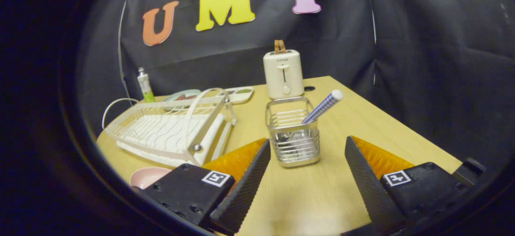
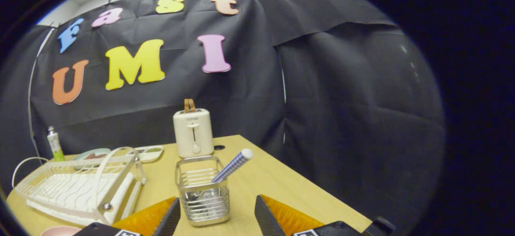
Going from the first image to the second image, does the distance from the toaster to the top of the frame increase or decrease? Increase
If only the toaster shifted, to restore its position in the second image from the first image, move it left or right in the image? Left
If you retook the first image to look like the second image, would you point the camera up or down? Up
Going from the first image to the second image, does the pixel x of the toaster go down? Yes
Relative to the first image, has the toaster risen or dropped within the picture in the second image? Dropped
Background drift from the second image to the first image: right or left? Right
